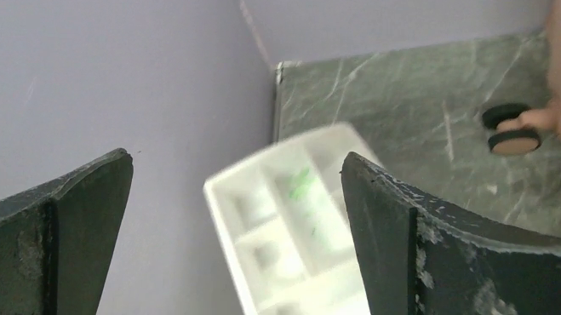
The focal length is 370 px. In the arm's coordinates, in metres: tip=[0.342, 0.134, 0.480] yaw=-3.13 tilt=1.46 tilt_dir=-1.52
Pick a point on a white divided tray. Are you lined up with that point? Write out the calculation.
White divided tray: at (274, 197)
Going straight down, the gripper lands at: (336, 263)
Gap right in the picture ~ -0.052 m
Gap up in the picture ~ 0.064 m
Picture right, in the arm's axes = (cos(yaw), sin(yaw)) = (cos(-3.13), sin(-3.13)) = (-1.000, -0.012)
Picture up, in the arm's axes = (-sin(yaw), cos(yaw)) = (0.012, -1.000)
Move = gap right * picture right + gap up * picture up = -0.052 * (-1.000, -0.012) + 0.064 * (0.012, -1.000) = (0.053, -0.063) m
New position = tip + move = (0.342, 0.134) + (0.053, -0.063) = (0.395, 0.071) m
Length of the move = sqrt(0.053**2 + (-0.063)**2) = 0.082 m
Lined up (within 0.02 m)? 0.082 >= 0.02, so no
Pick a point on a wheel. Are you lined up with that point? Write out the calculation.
Wheel: at (502, 112)
Going straight down, the gripper lands at: (336, 263)
Gap right in the picture ~ 0.209 m
Gap up in the picture ~ 0.178 m
Picture right, in the arm's axes = (cos(yaw), sin(yaw)) = (cos(-3.13), sin(-3.13)) = (-1.000, -0.012)
Picture up, in the arm's axes = (-sin(yaw), cos(yaw)) = (0.012, -1.000)
Move = gap right * picture right + gap up * picture up = 0.209 * (-1.000, -0.012) + 0.178 * (0.012, -1.000) = (-0.207, -0.181) m
New position = tip + move = (0.342, 0.134) + (-0.207, -0.181) = (0.135, -0.047) m
Length of the move = sqrt((-0.207)**2 + (-0.181)**2) = 0.275 m
Lined up (within 0.02 m)? 0.275 >= 0.02, so no
